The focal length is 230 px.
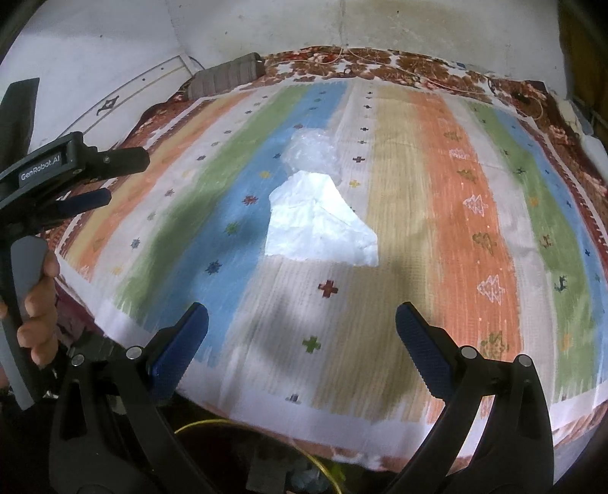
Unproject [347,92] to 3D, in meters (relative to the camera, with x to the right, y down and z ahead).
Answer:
(0.129, -0.420, 0.561)

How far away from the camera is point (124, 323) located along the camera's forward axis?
0.240 m

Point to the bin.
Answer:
(304, 456)

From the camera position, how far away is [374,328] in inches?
7.83

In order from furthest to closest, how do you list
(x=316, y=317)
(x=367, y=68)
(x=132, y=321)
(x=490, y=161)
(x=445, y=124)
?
(x=367, y=68), (x=445, y=124), (x=490, y=161), (x=132, y=321), (x=316, y=317)

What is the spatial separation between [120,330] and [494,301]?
0.476 meters

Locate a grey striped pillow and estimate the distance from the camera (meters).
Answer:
(227, 77), 0.843 meters

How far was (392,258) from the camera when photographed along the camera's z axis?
0.800 ft

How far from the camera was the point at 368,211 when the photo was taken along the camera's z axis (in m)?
0.292

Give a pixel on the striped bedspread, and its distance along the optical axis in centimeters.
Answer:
(418, 247), 24.8 centimeters

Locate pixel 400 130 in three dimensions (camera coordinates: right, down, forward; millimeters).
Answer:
(199, -220, 402)

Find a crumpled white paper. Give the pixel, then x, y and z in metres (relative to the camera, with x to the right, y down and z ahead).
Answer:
(317, 224), at (0.019, -0.019, 0.277)

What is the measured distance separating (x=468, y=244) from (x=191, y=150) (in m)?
0.588

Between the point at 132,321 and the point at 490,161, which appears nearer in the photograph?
the point at 132,321

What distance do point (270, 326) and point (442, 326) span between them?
0.169m

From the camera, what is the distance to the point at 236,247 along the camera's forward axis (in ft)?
0.934

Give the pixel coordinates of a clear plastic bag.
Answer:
(310,151)

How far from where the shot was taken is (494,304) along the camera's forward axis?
0.185 metres

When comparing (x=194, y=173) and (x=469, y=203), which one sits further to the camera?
(x=194, y=173)

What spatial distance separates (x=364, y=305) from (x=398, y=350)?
56 mm

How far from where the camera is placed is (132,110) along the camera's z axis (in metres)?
0.797

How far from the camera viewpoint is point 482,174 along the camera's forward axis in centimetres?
30.3
